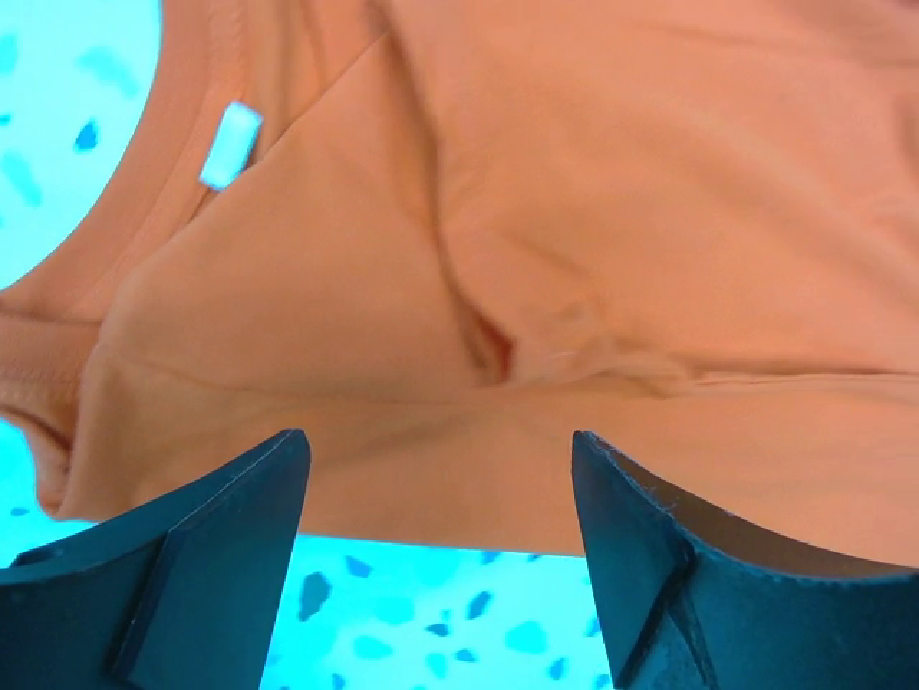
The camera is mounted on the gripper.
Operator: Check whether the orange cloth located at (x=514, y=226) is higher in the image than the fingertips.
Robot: yes
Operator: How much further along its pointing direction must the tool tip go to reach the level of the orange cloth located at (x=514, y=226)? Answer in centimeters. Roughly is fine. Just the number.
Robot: 10
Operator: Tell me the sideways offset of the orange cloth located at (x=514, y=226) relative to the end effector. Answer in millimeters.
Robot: 27 right
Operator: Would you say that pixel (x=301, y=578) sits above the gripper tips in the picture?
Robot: no
